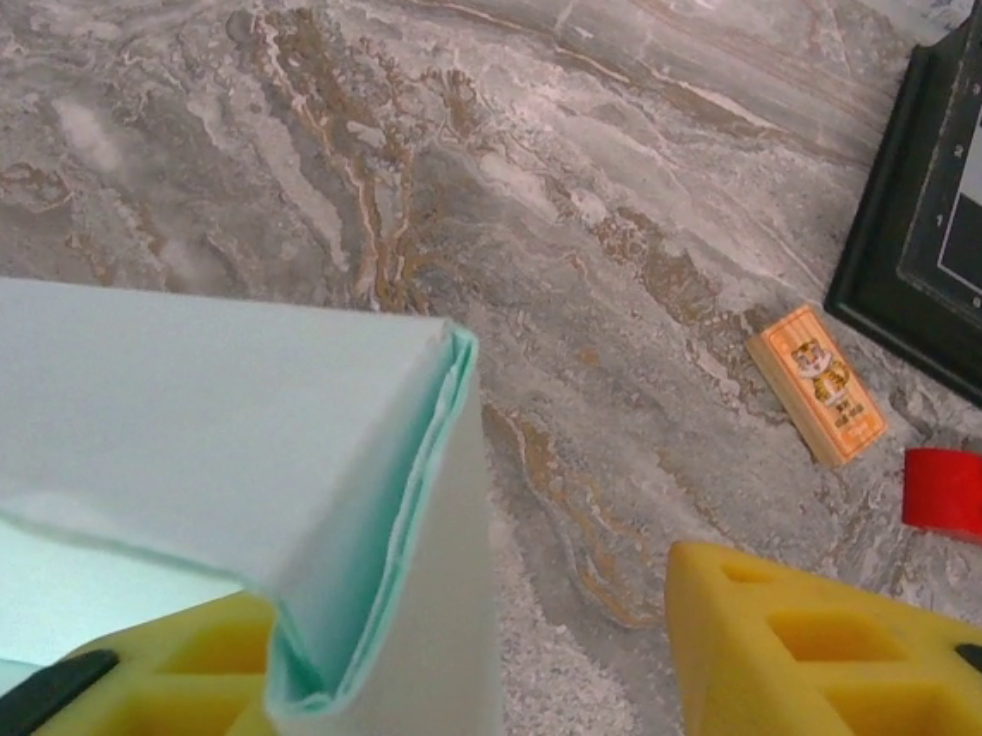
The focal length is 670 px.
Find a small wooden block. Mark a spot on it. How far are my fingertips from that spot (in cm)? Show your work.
Where the fingertips would meet: at (536, 578), depth ≈ 9.3 cm
Small wooden block: at (798, 358), depth ≈ 26.7 cm
Ahead = object depth - fingertip depth = 26.7 - 9.3 = 17.4 cm
Right of the fingertips ≈ 10.7 cm
Down from the fingertips ≈ -2.2 cm
Straight-line distance = √(ahead² + right² + down²) = √(17.4² + 10.7² + (-2.2)²) = 20.5 cm
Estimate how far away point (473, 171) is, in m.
0.27
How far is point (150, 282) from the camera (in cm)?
22.7
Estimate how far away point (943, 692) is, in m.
0.06
